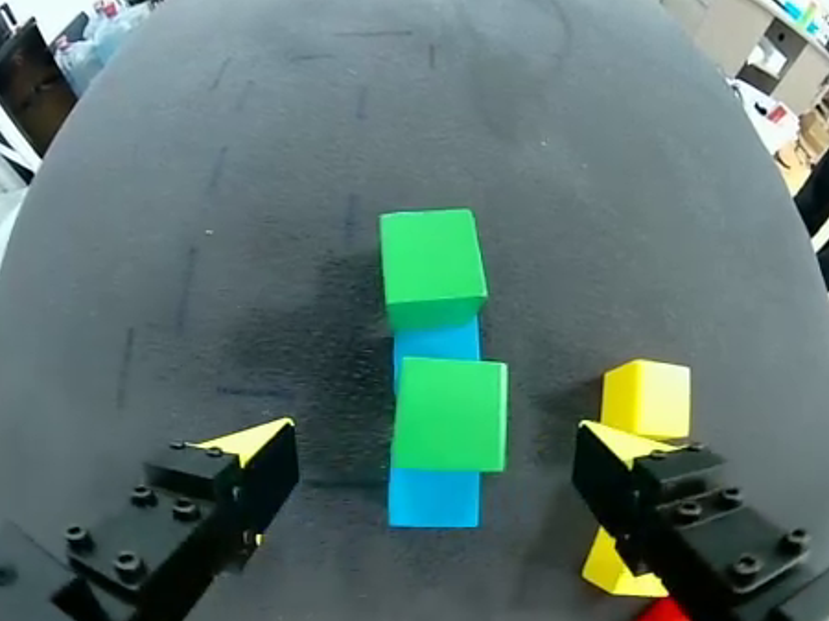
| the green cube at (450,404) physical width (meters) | 0.029 |
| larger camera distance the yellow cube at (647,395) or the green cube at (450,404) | yellow cube |
